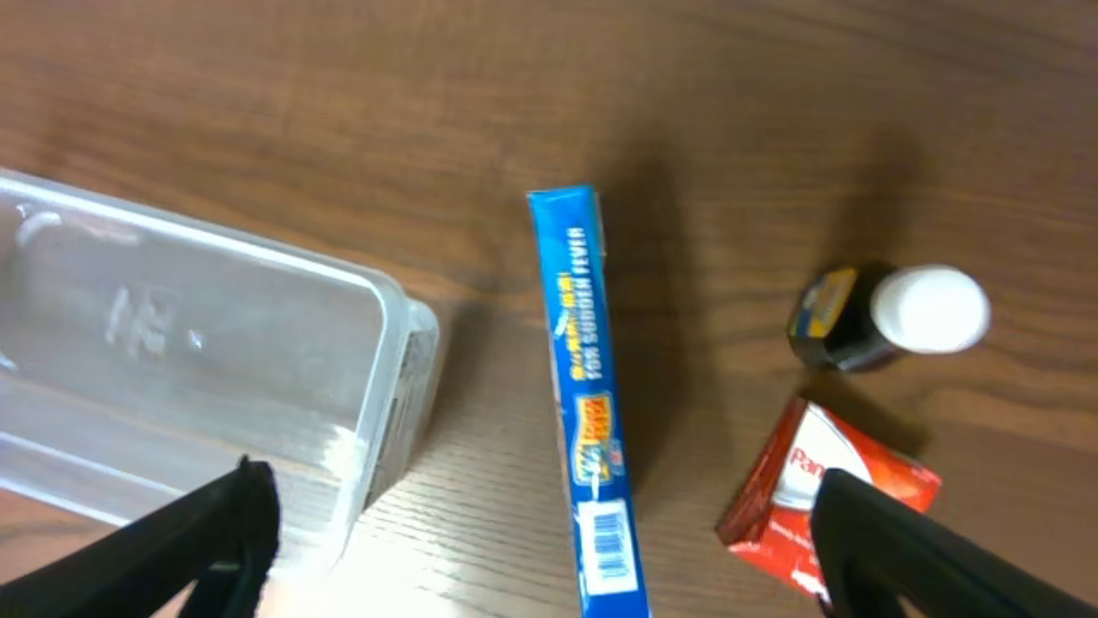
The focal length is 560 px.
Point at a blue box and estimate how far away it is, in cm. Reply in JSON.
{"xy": [580, 395], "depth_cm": 21.3}
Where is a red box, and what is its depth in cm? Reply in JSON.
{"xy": [784, 531], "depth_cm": 26.4}
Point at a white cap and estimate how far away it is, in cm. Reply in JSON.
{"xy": [894, 316], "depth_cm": 20.3}
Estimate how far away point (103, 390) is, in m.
0.346
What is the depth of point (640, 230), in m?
0.318
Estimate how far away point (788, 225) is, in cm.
30.9
